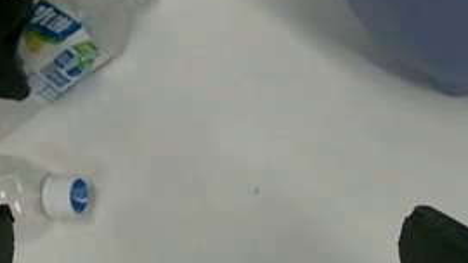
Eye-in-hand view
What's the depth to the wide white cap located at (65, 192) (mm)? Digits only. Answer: 502
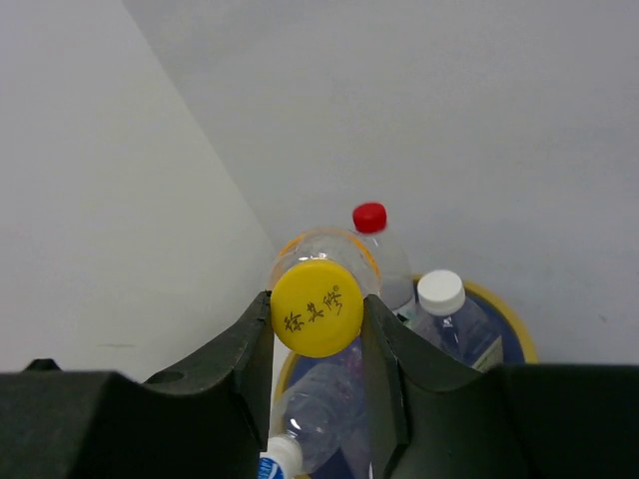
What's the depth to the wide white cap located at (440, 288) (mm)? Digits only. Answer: 348
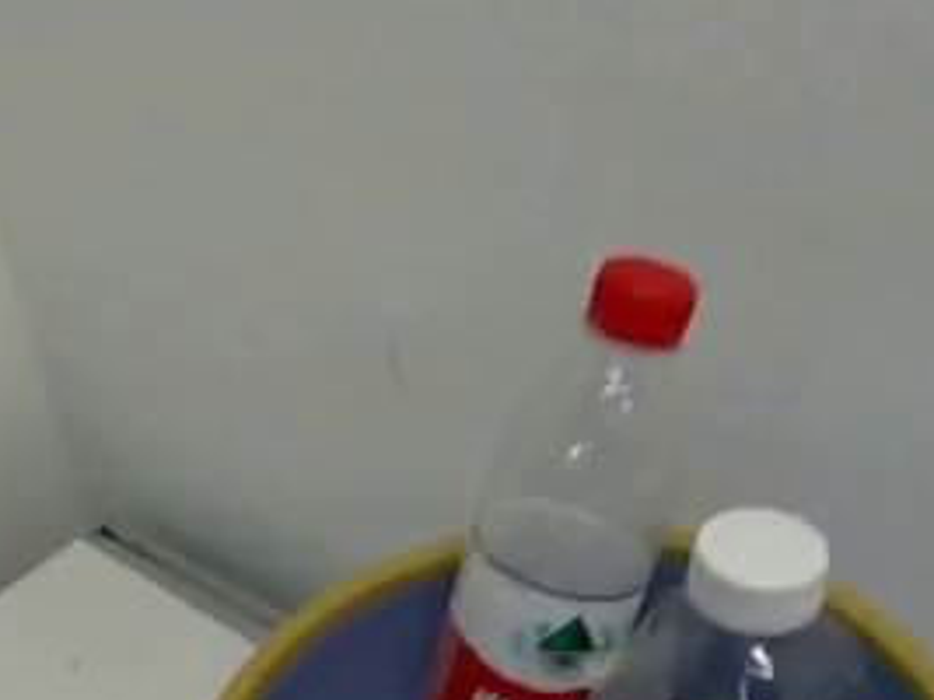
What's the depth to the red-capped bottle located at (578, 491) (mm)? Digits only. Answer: 439
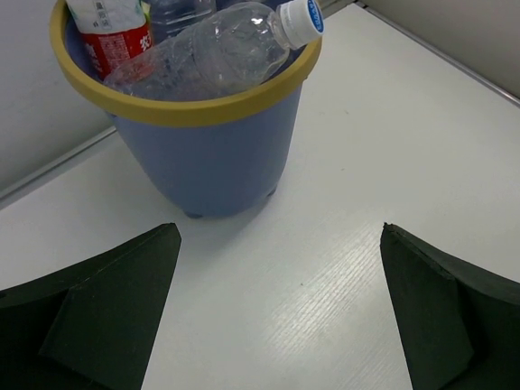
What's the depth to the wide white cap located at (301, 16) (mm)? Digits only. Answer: 245
